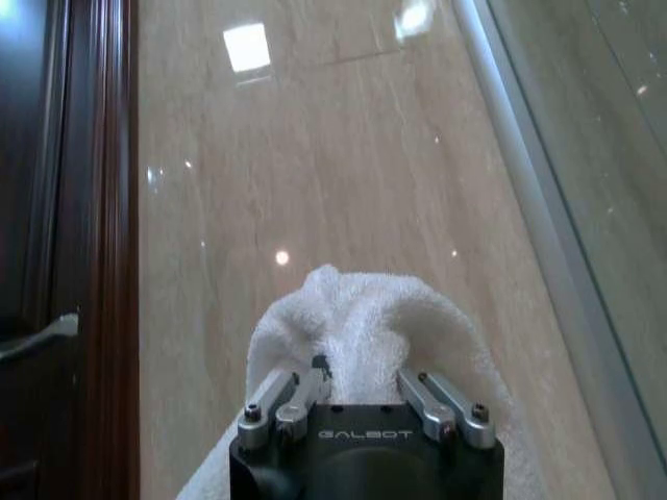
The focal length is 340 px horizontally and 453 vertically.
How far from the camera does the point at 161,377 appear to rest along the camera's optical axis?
41.6 cm

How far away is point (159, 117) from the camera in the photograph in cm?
51.5

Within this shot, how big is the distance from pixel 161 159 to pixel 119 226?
0.101 m

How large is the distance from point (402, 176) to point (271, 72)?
24.5 cm

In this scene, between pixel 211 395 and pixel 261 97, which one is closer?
pixel 211 395

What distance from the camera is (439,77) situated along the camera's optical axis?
53.9 cm

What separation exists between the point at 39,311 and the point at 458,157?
61.5cm

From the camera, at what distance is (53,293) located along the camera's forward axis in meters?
0.473

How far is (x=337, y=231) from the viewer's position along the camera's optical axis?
47.0 centimetres

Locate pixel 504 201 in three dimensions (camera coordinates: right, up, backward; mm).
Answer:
(238, 58, -483)

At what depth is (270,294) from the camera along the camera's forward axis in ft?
1.455

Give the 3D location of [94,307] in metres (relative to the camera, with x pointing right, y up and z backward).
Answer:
(-0.292, -0.047, -0.402)

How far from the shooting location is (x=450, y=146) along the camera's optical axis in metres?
0.507

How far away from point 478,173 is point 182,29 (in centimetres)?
50.6

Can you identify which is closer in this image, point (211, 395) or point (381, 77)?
point (211, 395)

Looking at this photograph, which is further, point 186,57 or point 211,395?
point 186,57

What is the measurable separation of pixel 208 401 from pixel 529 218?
460 mm

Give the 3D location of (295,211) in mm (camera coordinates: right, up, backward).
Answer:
(-60, 46, -476)

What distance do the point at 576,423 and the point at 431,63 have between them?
43.2 centimetres

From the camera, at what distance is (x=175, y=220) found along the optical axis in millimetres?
471

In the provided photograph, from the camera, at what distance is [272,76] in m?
0.536
